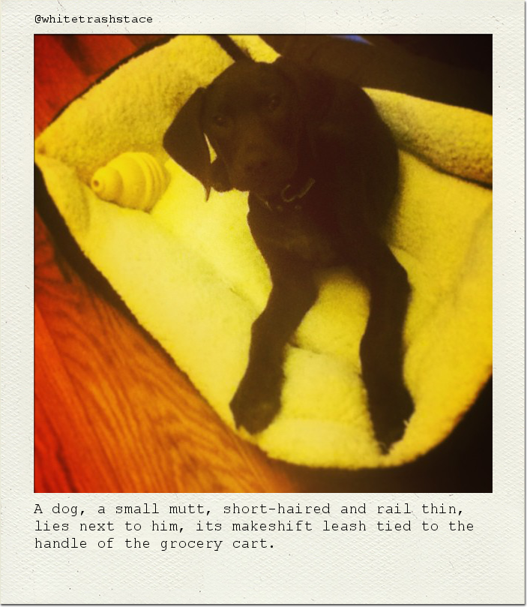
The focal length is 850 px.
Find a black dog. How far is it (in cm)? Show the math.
Position in the image: (304, 214)
Opposite edges: (262, 64), (385, 449)
Span in pixels = sqrt((385 - 262)^2 + (449 - 64)^2) = 404 px
Physical span ≈ 45.0 cm
Depth = focal length * physical span / span in pixels = 850 * 45.0 / 404 = 94.7 cm
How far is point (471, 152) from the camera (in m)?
0.987
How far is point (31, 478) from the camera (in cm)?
100.1
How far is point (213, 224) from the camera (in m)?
1.008
